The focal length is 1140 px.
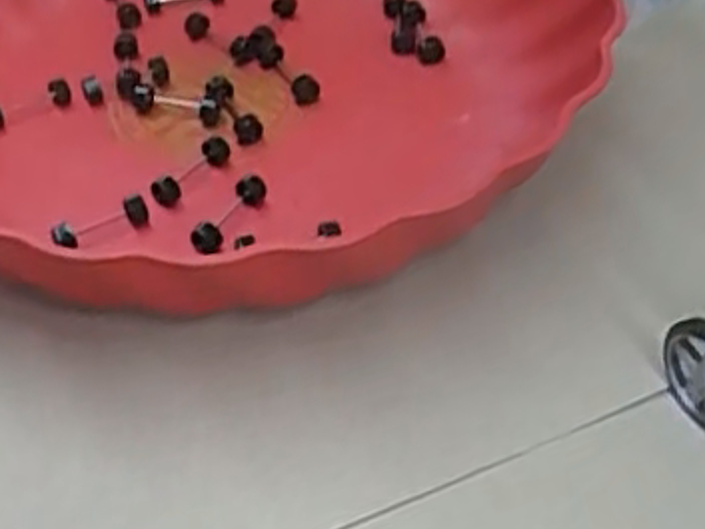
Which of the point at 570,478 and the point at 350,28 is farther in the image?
the point at 350,28

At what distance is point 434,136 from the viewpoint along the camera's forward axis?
15.24 inches

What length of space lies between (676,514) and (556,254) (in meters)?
0.089

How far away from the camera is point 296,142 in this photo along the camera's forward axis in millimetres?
379

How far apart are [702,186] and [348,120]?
0.111 m

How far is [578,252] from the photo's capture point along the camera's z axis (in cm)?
35.0

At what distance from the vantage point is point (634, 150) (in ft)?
1.246

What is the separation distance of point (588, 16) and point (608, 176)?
5.0cm

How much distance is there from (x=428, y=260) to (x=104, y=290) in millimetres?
94

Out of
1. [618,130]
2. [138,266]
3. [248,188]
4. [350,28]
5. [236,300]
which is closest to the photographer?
[138,266]

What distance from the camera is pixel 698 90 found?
400 mm

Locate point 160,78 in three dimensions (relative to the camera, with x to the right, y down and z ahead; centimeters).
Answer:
(-6.7, -6.5, 39.5)

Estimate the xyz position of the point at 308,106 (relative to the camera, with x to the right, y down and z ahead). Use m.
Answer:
(-0.015, -0.053, 0.388)

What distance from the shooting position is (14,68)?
387 mm

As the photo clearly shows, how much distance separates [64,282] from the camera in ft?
0.946

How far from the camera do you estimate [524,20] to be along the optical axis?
0.404 meters

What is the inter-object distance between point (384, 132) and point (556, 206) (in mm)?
63

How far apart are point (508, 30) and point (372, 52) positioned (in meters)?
0.048

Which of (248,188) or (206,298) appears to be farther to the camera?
(248,188)

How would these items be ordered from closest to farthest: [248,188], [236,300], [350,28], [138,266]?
[138,266], [236,300], [248,188], [350,28]

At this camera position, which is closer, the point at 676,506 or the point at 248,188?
the point at 676,506

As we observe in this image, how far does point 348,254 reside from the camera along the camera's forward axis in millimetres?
285

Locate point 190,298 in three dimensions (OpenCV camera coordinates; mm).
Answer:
(-42, 9, 292)
